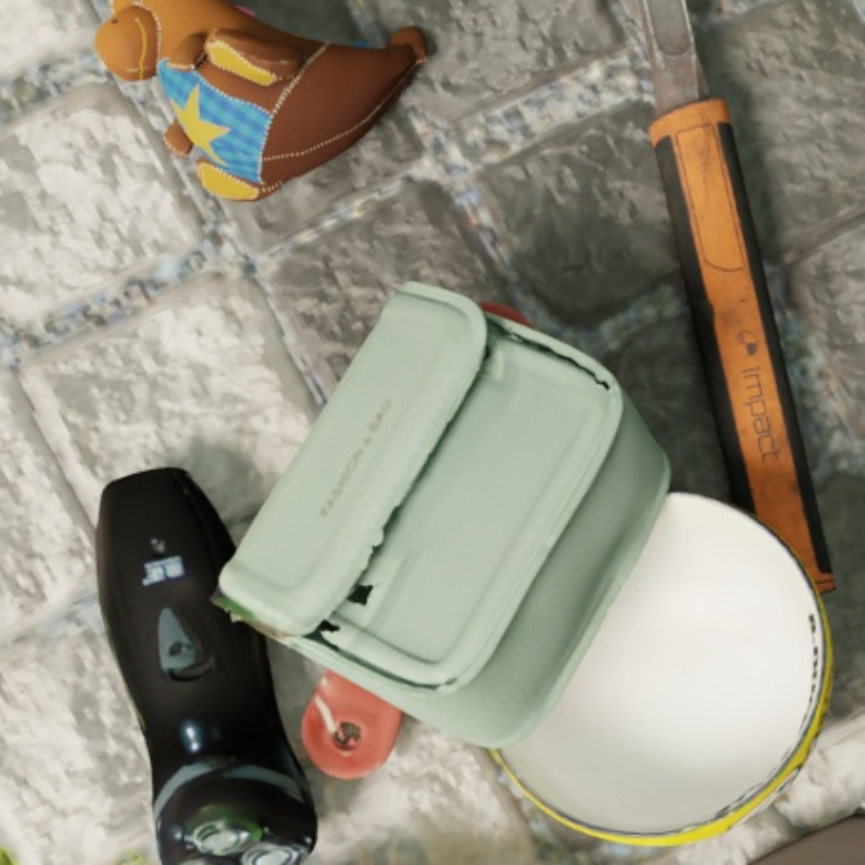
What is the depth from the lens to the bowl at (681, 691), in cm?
59.1
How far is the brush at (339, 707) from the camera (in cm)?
60.5
